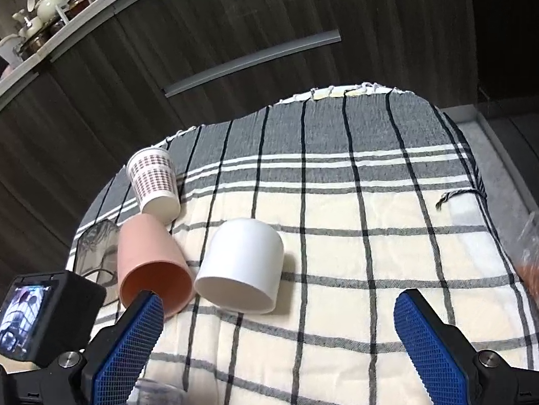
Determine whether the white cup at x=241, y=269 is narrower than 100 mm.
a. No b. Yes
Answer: b. Yes
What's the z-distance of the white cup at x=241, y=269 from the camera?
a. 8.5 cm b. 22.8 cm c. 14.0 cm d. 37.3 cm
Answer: b. 22.8 cm
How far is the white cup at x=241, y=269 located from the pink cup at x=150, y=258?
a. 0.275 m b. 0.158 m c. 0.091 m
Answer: c. 0.091 m
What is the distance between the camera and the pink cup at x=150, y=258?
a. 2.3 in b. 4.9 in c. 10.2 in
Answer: c. 10.2 in
